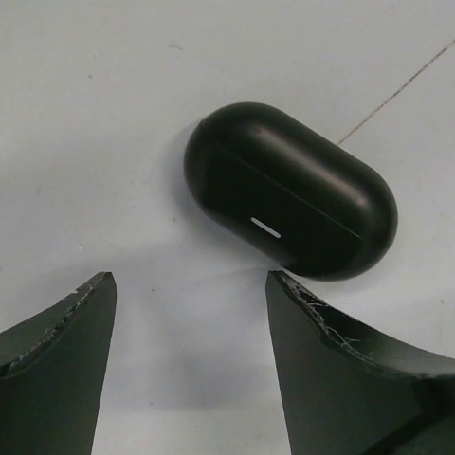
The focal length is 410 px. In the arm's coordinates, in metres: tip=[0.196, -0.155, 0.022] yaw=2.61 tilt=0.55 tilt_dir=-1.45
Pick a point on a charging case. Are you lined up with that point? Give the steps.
Charging case: at (280, 185)
Going straight down, the gripper lands at: (203, 262)
Gap right in the picture: about 0.030 m
Gap up in the picture: about 0.042 m
Picture right, in the arm's axes = (cos(yaw), sin(yaw)) = (cos(2.61), sin(2.61)) = (-0.862, 0.507)
Picture up, in the arm's axes = (-sin(yaw), cos(yaw)) = (-0.507, -0.862)
Move = gap right * picture right + gap up * picture up = 0.030 * (-0.862, 0.507) + 0.042 * (-0.507, -0.862) = (-0.047, -0.021) m
Goal = tip + move = (0.196, -0.155) + (-0.047, -0.021) = (0.149, -0.176) m
Length of the move = sqrt((-0.047)^2 + (-0.021)^2) = 0.051 m
Lined up (within 0.02 m)? 0.051 >= 0.02, so no
